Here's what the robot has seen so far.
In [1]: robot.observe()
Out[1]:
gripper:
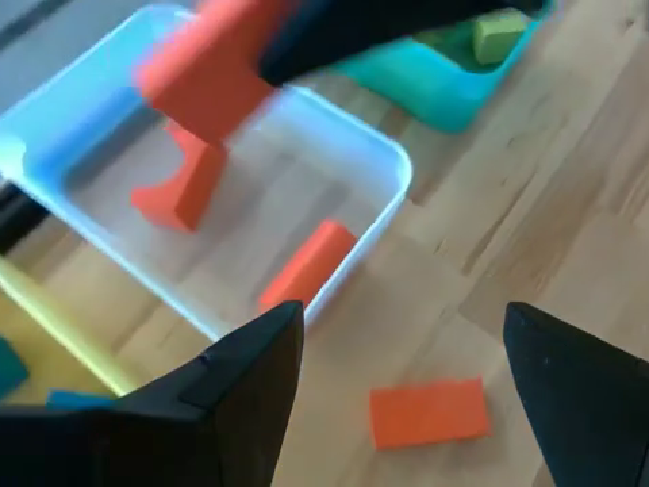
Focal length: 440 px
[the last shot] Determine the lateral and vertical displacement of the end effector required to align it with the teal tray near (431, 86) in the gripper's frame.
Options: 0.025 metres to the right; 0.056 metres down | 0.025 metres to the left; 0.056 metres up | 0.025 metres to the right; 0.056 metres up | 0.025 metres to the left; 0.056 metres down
0.025 metres to the right; 0.056 metres up
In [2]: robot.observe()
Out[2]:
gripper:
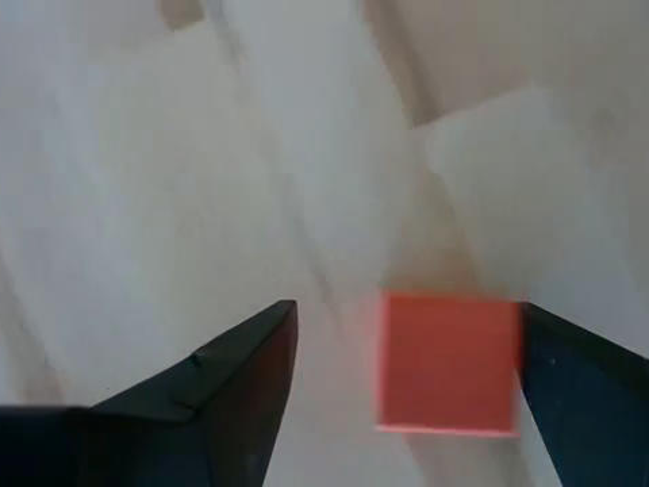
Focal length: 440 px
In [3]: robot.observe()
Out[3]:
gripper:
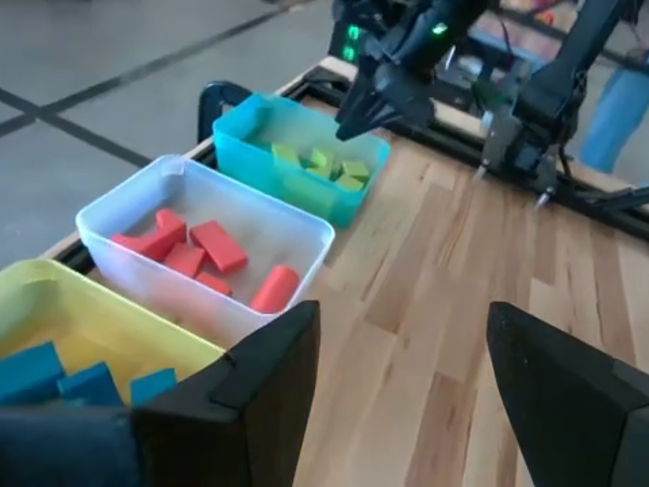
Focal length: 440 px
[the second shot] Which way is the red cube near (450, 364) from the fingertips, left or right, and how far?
0.006 metres to the right
